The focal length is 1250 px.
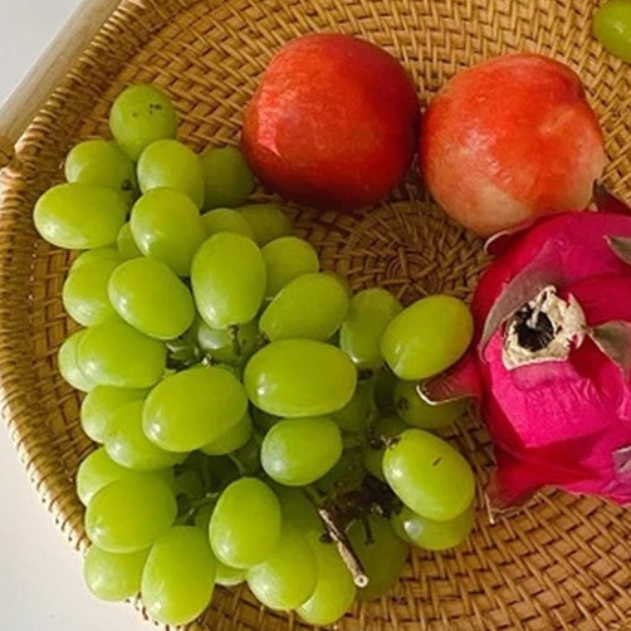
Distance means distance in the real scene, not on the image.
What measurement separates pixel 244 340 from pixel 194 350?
0.03 metres

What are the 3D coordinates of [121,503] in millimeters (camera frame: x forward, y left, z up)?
(525, 78, -75)

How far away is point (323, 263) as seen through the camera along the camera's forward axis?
2.19ft

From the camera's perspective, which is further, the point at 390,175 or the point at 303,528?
the point at 390,175

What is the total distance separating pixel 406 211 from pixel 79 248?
0.18 m

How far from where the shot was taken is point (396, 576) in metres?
0.60

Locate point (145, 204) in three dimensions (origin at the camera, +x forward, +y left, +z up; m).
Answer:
(0.55, 0.07, 0.05)

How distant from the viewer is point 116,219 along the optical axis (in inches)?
23.2

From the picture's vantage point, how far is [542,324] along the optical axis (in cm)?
49

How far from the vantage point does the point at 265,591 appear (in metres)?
0.54

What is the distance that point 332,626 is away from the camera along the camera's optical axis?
606 mm

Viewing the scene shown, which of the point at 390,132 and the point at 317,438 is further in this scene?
the point at 390,132

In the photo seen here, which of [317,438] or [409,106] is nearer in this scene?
[317,438]

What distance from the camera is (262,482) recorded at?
0.53 meters

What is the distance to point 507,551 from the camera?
619 mm

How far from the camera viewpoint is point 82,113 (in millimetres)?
688

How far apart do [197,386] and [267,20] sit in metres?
0.27

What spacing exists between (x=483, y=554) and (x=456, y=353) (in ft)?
0.42

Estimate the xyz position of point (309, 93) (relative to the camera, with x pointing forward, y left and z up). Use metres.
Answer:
(0.61, 0.00, 0.11)

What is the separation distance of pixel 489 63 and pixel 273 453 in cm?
23

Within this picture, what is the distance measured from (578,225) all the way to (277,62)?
185 mm
